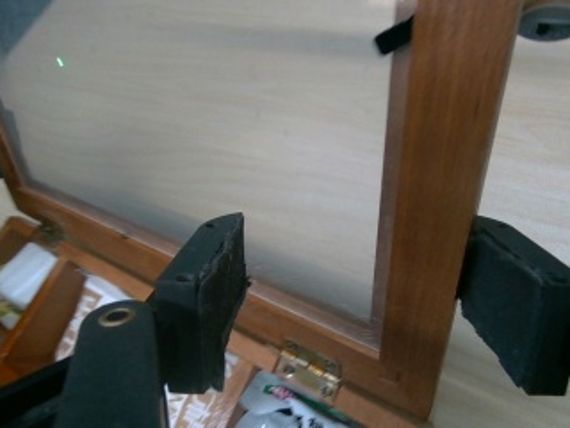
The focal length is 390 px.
Depth-wise, of the spot at (264, 31) and the spot at (145, 234), the nearer is the spot at (145, 234).
Depth-wise, of the spot at (162, 214) and the spot at (244, 359), the nearer is the spot at (244, 359).
Depth-wise, of the spot at (271, 170) and the spot at (243, 361), the nearer is the spot at (243, 361).
Taking depth into account, the spot at (293, 318) and the spot at (244, 359) are 0.02 m apart.
The spot at (271, 170) and the spot at (162, 214) are 0.08 m apart.
From where the picture was taken, the spot at (293, 318) is about 0.15 m away.
